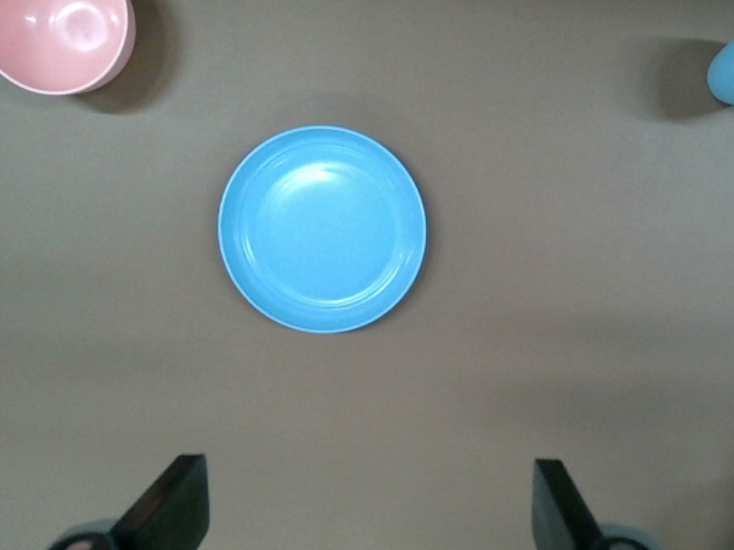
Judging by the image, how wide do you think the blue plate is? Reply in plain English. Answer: Measured across, the blue plate comes to 0.201 metres.
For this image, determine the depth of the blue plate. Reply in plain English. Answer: The range from the camera to the blue plate is 0.544 metres.
